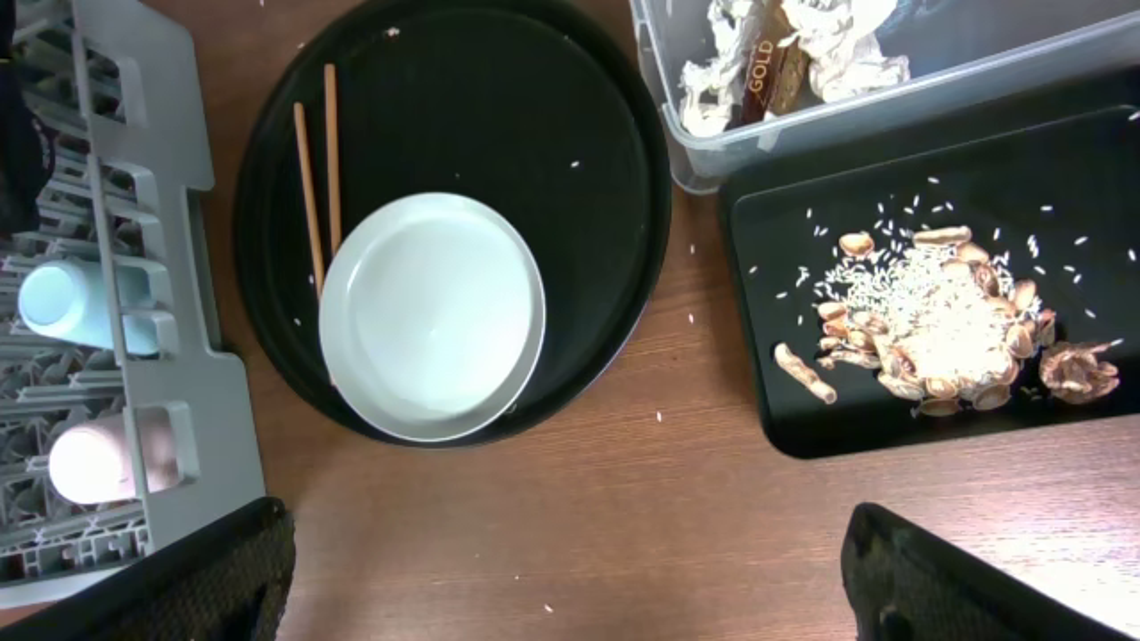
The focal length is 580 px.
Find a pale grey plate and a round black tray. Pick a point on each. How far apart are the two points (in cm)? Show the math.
Pale grey plate: at (433, 316), depth ≈ 45.1 cm
Round black tray: at (499, 107), depth ≈ 45.1 cm
Offset across the image ≈ 17.1 cm
Depth offset = 45.1 − 45.1 = 0.0 cm
Straight-line distance = √(offset across the image² + depth offset²) = √(17.1² + 0.0²) = 17.1 cm
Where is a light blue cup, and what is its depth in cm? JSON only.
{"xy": [52, 298], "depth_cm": 41.6}
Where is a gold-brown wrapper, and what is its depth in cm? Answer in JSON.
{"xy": [768, 64], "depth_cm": 37.3}
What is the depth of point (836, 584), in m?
0.379
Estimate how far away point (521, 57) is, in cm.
44.8
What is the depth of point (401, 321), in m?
0.455
